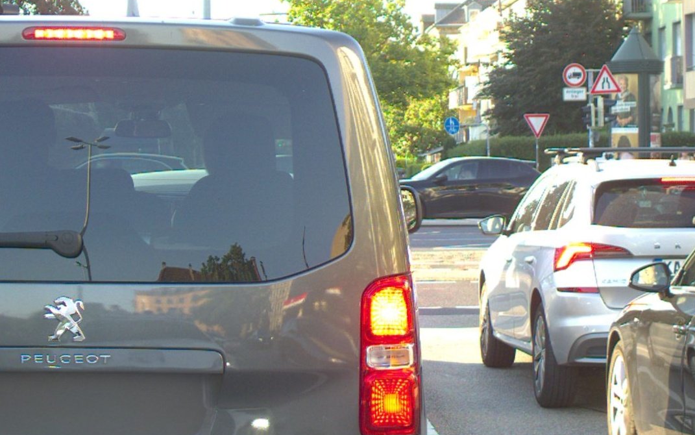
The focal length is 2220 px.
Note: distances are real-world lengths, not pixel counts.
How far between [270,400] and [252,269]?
1.07 feet

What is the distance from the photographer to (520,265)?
49.0 ft

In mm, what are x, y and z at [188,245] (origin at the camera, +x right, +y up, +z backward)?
(-393, -68, -5486)

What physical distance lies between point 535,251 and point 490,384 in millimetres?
1096

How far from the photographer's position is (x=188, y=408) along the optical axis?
18.0 feet

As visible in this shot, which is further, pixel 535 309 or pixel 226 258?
pixel 535 309

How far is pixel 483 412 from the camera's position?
13.7 m

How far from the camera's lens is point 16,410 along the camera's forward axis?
18.3 feet

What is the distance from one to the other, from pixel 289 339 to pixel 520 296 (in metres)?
10.1

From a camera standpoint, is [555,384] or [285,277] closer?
[285,277]

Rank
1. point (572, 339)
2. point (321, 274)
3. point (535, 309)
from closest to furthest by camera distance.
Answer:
point (321, 274), point (572, 339), point (535, 309)

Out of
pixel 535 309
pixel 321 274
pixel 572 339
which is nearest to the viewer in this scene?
pixel 321 274

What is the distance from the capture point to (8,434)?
5.46 m

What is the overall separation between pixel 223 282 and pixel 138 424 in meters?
0.41

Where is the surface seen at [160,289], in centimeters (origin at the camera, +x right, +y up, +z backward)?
(-46, -18, -546)

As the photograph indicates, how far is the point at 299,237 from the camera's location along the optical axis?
562cm

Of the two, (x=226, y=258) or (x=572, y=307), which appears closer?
(x=226, y=258)

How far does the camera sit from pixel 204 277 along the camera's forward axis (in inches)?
216

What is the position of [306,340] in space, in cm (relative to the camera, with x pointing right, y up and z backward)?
(-10, -30, -553)

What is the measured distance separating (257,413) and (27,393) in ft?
1.88

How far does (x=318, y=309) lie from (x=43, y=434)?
0.74 m

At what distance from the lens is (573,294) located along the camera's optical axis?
1330cm

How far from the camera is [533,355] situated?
16256 mm
